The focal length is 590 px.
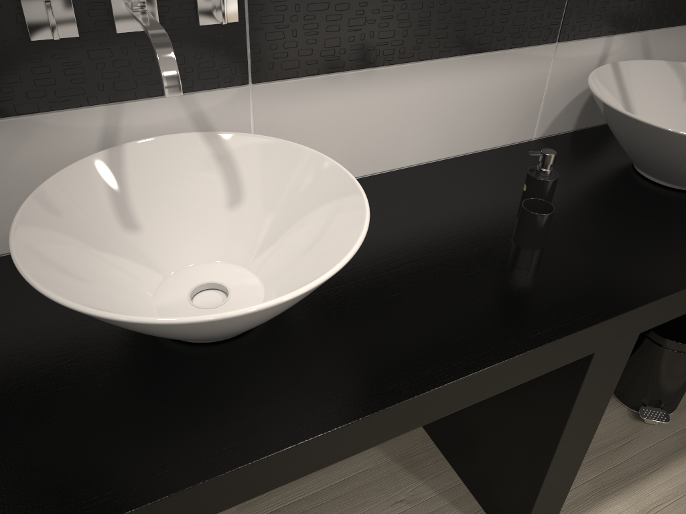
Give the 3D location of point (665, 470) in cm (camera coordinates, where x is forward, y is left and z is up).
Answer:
(181, -98, -71)

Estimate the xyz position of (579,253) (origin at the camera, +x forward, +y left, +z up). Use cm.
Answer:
(127, -51, -3)

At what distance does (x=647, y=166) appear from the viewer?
59.1 inches

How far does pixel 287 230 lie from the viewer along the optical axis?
112cm

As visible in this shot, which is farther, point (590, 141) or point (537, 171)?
point (590, 141)

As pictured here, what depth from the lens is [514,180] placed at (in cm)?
153

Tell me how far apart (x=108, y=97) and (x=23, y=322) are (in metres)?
0.44

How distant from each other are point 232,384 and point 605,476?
137 cm

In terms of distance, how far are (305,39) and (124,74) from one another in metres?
0.37

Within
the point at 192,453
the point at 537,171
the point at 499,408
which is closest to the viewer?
the point at 192,453

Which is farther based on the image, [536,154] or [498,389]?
[536,154]

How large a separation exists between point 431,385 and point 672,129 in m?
0.82

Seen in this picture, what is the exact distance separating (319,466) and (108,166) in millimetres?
656

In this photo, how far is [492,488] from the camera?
5.29 ft

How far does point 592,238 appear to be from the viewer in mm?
1319

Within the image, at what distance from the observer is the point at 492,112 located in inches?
63.1

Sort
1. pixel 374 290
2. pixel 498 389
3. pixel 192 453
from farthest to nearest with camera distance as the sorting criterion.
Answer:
1. pixel 374 290
2. pixel 498 389
3. pixel 192 453

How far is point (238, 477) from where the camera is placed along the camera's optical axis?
0.83 metres

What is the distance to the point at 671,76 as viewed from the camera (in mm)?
1692

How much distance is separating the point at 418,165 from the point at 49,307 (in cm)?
94

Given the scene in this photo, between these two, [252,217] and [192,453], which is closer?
[192,453]

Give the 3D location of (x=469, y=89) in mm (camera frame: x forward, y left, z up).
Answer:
(1521, -324, 380)

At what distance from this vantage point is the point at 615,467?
1.81 metres
